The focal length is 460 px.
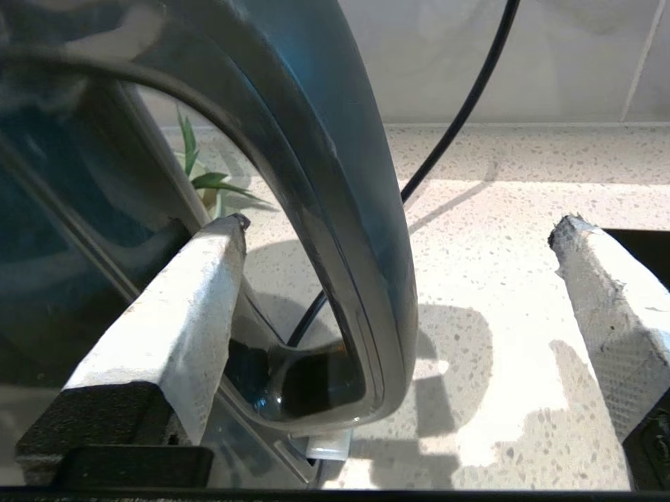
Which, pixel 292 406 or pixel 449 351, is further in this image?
pixel 449 351

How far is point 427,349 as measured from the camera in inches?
10.61

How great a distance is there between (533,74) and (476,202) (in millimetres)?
99

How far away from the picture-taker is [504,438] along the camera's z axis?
0.228 meters

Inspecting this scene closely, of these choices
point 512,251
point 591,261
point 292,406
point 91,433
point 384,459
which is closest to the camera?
point 91,433

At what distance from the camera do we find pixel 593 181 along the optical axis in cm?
33.5

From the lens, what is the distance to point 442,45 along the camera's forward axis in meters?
0.304

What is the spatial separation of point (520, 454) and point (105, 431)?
0.705ft

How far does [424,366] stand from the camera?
0.263 meters

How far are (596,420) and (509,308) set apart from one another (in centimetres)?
8.0

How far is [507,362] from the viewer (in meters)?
0.258

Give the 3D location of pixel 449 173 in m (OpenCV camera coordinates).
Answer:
(0.097, -0.065, 0.377)

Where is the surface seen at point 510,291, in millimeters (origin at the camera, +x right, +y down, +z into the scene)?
(116, 27, 291)

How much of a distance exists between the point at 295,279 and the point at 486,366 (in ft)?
0.453

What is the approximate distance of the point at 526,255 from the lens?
1.013 ft

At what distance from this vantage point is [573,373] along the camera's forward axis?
9.76 inches
